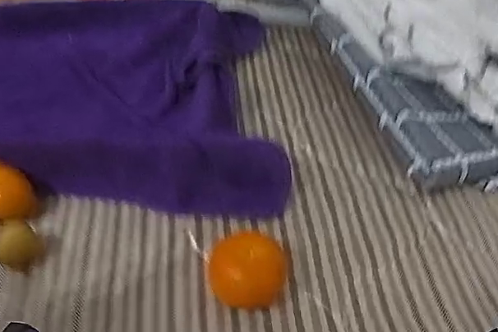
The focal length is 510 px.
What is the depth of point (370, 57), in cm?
36.2
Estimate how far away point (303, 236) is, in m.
0.285
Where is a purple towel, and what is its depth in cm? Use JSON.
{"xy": [102, 97], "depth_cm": 35.8}
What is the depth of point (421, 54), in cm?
34.4
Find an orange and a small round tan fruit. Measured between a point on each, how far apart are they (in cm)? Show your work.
Orange: at (248, 264), depth ≈ 23.5 cm
Small round tan fruit: at (20, 246), depth ≈ 24.3 cm
Offset across the image ≈ 12.0 cm
Depth offset = 24.3 - 23.5 = 0.8 cm
Straight-line distance = √(offset across the image² + depth offset²) = √(12.0² + 0.8²) = 12.0 cm
